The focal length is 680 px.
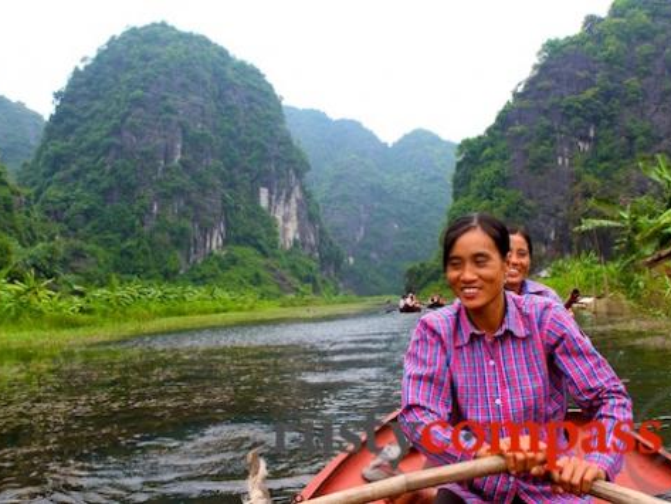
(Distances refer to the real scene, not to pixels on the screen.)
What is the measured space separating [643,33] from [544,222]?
51.0ft

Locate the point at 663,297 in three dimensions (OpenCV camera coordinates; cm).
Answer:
(596, 83, 1254)

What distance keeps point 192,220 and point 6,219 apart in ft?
91.3

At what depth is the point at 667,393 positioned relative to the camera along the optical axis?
580 cm

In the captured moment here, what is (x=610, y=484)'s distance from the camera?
1840mm

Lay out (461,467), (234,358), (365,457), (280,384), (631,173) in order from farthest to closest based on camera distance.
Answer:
(631,173), (234,358), (280,384), (365,457), (461,467)

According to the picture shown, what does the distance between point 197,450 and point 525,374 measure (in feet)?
11.2

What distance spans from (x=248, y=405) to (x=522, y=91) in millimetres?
52400

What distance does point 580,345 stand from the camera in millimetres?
2026

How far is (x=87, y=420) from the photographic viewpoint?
5.98m

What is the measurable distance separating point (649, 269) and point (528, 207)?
111 ft

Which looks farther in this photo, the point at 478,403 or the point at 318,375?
the point at 318,375

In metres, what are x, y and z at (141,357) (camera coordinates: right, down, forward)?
(-3.17, 1.71, 11.01)

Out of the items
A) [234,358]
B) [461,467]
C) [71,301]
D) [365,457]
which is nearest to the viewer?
[461,467]

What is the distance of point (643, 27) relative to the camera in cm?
4903

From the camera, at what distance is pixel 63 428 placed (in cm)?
570

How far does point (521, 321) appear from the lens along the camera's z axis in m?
2.10

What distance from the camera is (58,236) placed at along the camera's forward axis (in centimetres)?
5122

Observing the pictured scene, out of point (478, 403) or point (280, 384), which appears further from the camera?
point (280, 384)

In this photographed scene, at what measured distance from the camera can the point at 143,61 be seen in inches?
2954

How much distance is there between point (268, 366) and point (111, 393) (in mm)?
2700

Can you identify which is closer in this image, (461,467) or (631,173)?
(461,467)

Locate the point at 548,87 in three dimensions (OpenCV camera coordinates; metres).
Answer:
(16.12, -12.48, 52.00)
